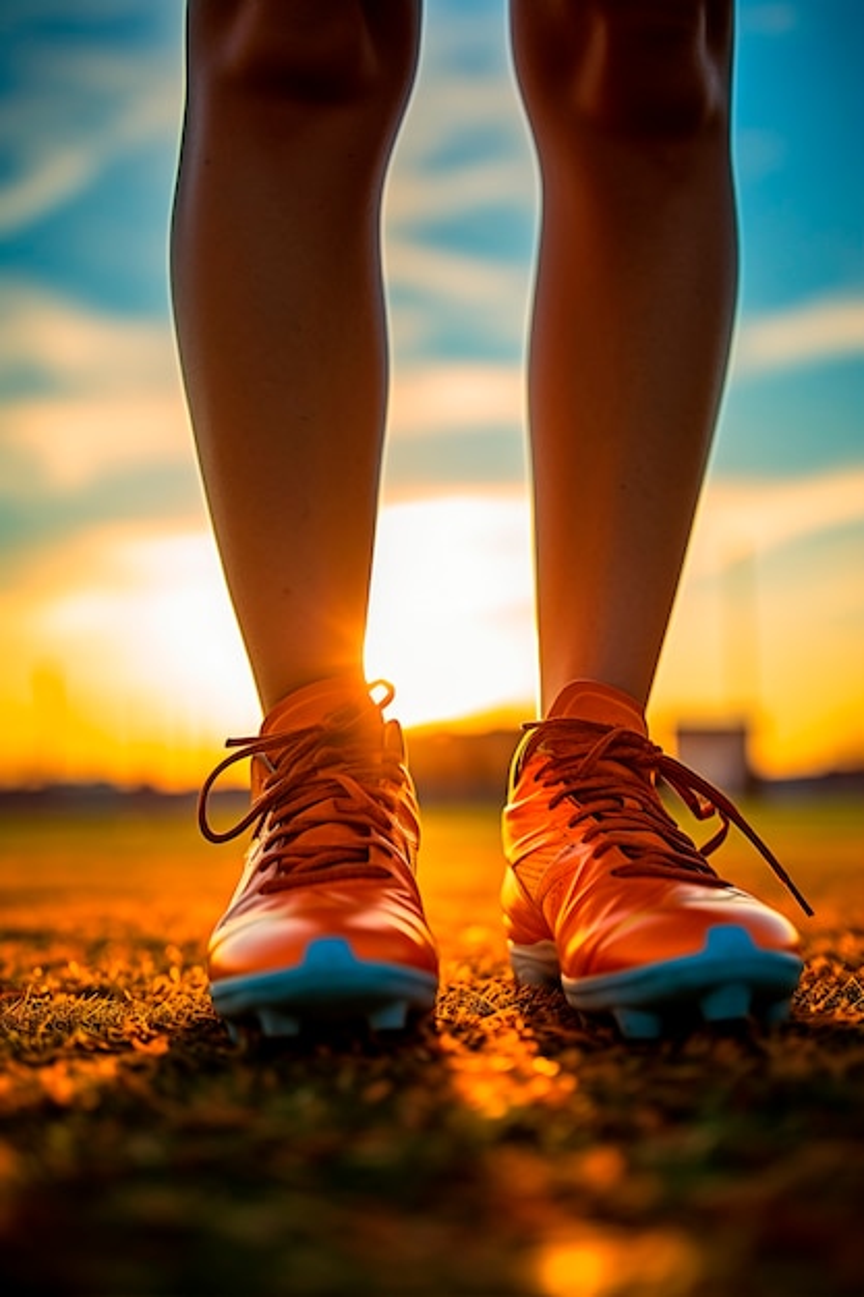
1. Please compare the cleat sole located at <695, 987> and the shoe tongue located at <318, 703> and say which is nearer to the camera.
cleat sole
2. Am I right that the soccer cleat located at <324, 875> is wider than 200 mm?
No.
